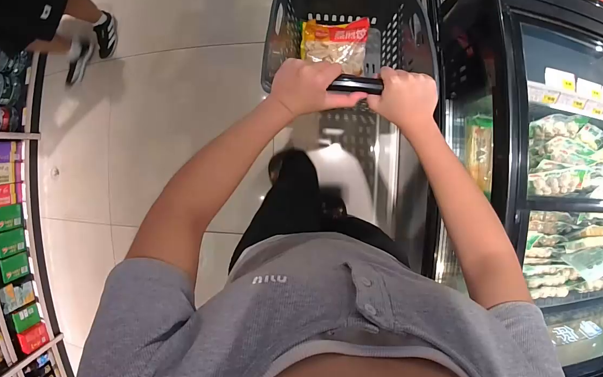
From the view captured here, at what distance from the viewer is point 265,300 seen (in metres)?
0.22

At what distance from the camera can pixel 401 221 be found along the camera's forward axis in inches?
48.44

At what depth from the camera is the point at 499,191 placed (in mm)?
492

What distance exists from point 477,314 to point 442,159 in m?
0.23

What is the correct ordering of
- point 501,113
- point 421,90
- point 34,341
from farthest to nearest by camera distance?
point 34,341 → point 501,113 → point 421,90

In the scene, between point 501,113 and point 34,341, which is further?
point 34,341

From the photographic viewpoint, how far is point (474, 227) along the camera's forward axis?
34.2 cm

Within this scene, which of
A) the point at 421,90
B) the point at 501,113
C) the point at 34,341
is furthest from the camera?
the point at 34,341

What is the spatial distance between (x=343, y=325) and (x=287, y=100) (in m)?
0.32

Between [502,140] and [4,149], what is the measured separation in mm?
1871

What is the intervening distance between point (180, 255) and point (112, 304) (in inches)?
3.55

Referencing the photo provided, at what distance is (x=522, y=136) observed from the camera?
460mm

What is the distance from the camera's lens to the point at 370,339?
205 millimetres

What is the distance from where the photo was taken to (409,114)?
421 mm

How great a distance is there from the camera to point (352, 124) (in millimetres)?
1246

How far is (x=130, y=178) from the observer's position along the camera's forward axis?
127.9cm

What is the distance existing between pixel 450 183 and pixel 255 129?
256mm

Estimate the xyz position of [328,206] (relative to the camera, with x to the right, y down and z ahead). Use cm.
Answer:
(9.8, 6.5, 122.4)

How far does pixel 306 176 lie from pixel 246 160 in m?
0.58

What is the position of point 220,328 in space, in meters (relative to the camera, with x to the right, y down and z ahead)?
(-0.054, 0.092, 0.199)

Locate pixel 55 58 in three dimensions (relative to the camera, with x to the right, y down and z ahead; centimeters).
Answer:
(-117.4, -62.9, 116.8)
